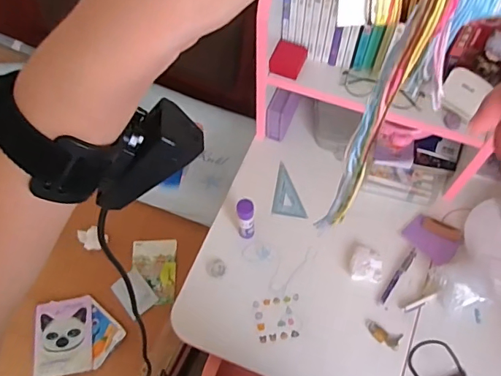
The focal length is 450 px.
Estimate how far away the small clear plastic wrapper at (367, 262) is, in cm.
81.7
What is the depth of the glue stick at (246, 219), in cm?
80.8
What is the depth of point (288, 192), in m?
0.889
